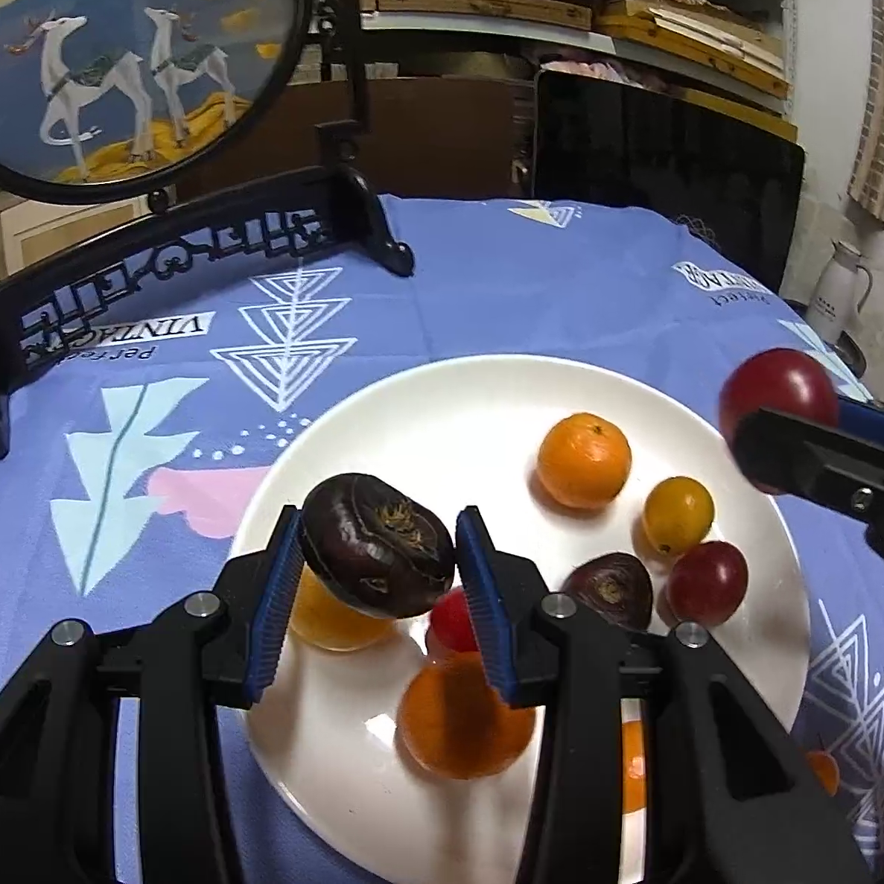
Input: what's the camera-frame offset from the white plate @ (460, 393) to the dark purple-brown fruit @ (378, 546) (left/right, up/down, forward/back)? Answer in inches.
Output: Left by 2in, down by 2in and back by 6in
Input: Quick check: is the dark purple-brown fruit @ (378, 546) less than 0.72in wide?
Output: No
